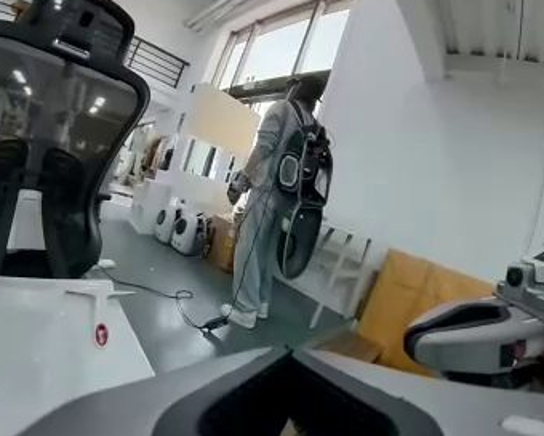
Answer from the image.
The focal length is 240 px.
Operator: How far away from the viewer does the white squeegee at (x=90, y=292) sit?
Robot: It's about 1.5 ft away.
Operator: Depth ordering question: the surface at (x=335, y=295) in front of the surface at (x=237, y=74) relative to the camera? Yes or no?
Robot: yes
Operator: Any idea how far the surface at (x=160, y=327) is from the white squeegee at (x=90, y=292)?
Robot: My estimate is 2.7 ft.
Operator: What's the camera's distance to the surface at (x=384, y=262)?
Robot: Roughly 6.5 ft.
Operator: Report the point-to-point distance between the surface at (x=384, y=262) and the surface at (x=200, y=331).
Robot: I get 5.2 ft.
